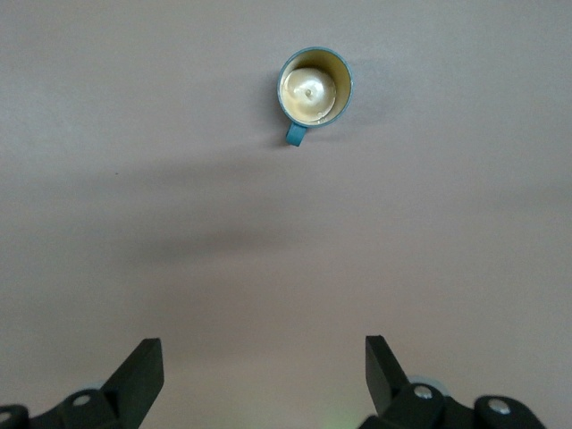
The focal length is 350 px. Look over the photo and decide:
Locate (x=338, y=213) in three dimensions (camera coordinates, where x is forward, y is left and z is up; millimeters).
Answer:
(506, -73, 4)

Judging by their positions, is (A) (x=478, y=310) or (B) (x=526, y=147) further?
(A) (x=478, y=310)

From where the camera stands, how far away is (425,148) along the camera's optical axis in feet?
1.581

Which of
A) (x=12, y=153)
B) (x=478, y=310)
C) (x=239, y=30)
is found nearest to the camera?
(x=239, y=30)

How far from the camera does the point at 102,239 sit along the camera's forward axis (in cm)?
51.3

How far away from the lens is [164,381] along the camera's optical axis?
58.2cm

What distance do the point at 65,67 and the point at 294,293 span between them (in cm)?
44.6

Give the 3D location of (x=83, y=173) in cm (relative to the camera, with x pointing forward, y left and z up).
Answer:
(48.7, 29.1, 6.0)

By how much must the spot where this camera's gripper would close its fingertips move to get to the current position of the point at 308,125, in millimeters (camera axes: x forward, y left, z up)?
(254, -36, 169)

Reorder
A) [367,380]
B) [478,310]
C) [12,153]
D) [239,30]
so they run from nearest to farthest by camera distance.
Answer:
[367,380]
[239,30]
[12,153]
[478,310]

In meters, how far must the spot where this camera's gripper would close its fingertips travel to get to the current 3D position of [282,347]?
0.430

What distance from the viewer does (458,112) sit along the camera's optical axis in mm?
469

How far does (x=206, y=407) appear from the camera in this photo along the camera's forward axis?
59.7cm

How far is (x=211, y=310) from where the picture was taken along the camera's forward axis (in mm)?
546

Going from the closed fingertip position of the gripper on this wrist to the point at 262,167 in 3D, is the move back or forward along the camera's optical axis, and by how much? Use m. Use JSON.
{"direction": "forward", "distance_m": 0.324}

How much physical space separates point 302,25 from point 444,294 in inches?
17.51

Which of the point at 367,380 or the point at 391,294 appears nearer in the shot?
the point at 367,380

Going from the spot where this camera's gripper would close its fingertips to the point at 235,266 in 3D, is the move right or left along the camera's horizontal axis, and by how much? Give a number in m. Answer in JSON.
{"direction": "left", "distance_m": 0.069}

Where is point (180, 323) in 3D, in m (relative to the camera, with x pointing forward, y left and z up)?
(0.552, 0.173, -0.172)

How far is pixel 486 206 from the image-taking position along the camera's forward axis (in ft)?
1.655

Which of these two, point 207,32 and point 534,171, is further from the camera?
point 534,171

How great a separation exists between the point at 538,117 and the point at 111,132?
58.8 cm

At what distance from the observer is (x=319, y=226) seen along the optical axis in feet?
1.676

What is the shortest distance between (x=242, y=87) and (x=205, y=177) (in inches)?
5.26

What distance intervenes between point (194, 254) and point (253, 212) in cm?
11.2

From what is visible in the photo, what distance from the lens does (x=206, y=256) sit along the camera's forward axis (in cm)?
52.2

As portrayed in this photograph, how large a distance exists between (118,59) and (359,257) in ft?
1.418
